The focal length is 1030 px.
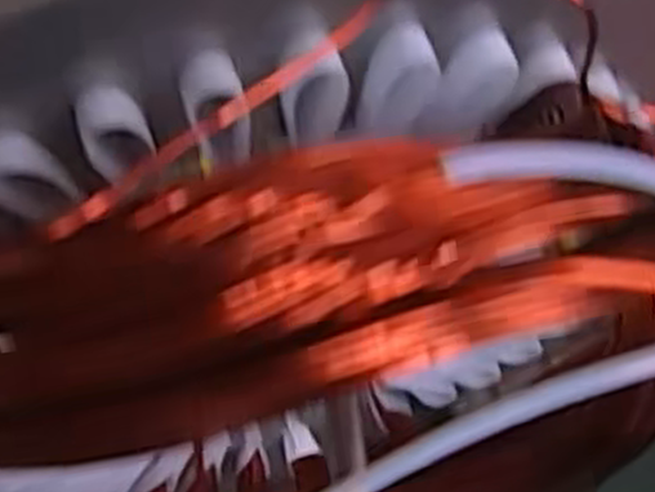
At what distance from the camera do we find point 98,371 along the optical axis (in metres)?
0.097

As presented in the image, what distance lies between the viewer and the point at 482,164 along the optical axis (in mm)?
95

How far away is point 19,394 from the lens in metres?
0.098

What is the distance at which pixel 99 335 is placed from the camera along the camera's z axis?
3.76 inches

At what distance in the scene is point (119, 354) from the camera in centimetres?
9.6

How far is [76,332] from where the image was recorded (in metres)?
0.096

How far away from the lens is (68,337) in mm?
96

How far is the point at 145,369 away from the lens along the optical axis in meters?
0.096

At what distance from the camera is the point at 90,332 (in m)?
0.096
